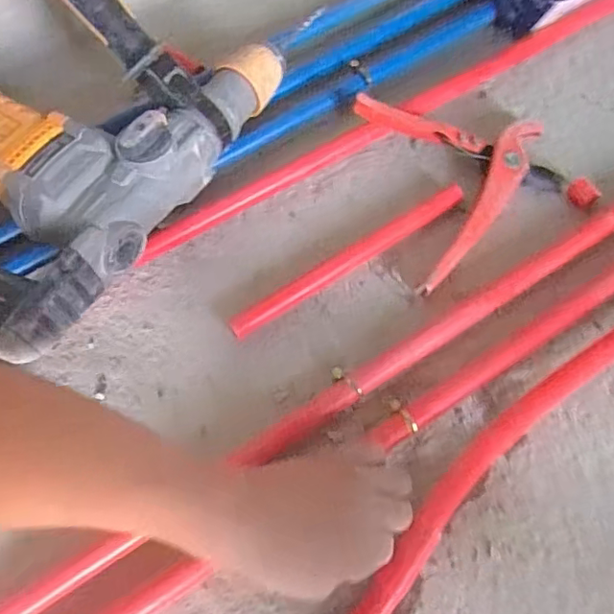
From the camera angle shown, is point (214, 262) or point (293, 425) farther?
point (214, 262)

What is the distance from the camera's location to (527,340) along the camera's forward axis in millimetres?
443

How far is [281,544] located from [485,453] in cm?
15.8

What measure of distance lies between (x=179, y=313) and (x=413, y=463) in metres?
0.238

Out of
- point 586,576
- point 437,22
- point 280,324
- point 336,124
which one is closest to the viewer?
point 586,576

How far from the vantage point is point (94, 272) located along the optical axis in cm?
42.5

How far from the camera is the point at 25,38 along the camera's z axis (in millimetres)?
593

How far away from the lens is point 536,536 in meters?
0.401

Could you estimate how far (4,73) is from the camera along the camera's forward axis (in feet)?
1.980

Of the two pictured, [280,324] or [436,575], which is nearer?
[436,575]

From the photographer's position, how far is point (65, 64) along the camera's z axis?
0.620m

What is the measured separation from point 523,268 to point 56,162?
0.394 metres

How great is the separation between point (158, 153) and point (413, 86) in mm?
282

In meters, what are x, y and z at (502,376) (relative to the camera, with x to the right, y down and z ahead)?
(0.159, 0.057, 0.450)

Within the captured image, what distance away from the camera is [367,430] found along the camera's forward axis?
16.79 inches

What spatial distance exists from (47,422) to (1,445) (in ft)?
0.088

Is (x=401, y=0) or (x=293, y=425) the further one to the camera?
(x=401, y=0)

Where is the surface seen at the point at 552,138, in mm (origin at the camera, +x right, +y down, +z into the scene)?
(246, -169, 556)

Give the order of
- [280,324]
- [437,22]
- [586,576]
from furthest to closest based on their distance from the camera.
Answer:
[437,22], [280,324], [586,576]

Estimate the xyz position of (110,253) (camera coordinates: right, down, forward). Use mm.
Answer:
(-153, -42, 432)

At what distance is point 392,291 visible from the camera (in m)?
0.483

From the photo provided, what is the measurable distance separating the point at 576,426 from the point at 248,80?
1.348ft

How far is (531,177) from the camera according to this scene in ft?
1.681
